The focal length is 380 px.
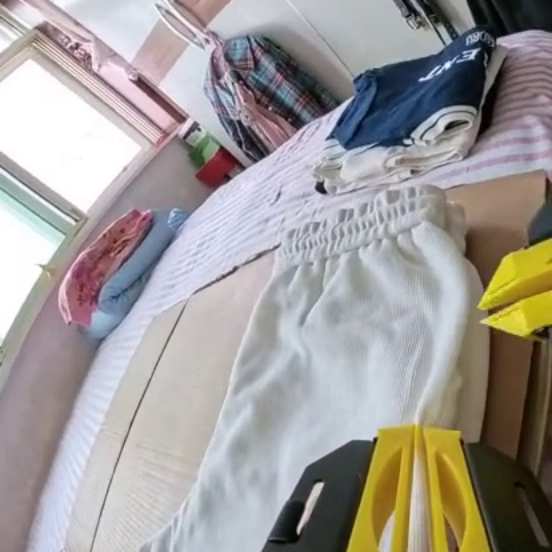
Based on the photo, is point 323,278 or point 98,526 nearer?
point 323,278

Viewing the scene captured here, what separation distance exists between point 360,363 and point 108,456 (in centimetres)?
83.0

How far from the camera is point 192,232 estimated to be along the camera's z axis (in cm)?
183.7

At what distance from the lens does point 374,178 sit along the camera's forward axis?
682 millimetres

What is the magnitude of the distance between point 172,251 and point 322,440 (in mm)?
1738

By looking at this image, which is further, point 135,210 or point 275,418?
point 135,210

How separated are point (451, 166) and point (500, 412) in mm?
448

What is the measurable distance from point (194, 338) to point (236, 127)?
6.272ft

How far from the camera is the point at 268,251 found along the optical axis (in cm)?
78.6

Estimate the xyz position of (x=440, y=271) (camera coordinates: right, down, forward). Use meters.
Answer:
(0.143, -0.010, 0.320)

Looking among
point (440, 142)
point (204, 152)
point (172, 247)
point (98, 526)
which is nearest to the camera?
point (440, 142)

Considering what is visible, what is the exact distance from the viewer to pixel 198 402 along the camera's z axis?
619 millimetres

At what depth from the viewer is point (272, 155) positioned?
1566 millimetres

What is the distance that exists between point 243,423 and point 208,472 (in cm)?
7.6

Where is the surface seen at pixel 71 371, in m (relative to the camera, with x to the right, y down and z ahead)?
(-1.311, 0.463, 2.247)

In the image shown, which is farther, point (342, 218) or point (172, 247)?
point (172, 247)

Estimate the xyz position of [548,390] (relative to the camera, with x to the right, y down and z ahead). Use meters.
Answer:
(0.192, 0.069, 0.211)

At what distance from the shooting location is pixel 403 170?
630 mm

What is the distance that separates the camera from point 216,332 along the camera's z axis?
0.732 metres

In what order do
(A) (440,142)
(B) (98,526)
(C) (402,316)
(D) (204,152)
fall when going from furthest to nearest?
1. (D) (204,152)
2. (B) (98,526)
3. (A) (440,142)
4. (C) (402,316)

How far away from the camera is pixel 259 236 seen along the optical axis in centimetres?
96.9

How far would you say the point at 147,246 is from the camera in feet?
6.976

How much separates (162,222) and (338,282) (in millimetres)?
2031
